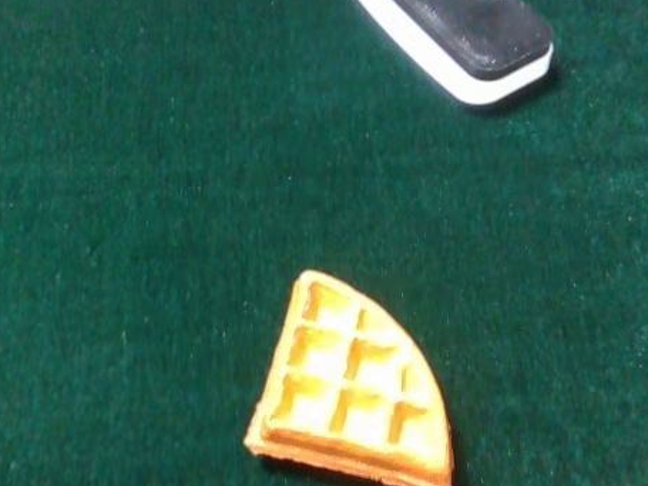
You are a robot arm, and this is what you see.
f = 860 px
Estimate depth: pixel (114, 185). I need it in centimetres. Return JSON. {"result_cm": 44.1}
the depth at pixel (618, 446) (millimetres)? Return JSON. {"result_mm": 383}
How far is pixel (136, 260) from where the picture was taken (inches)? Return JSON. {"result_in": 16.5}
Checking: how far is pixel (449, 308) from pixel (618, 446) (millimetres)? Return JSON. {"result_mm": 94}
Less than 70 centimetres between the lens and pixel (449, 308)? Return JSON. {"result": true}
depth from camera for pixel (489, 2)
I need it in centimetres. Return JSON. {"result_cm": 48.0}
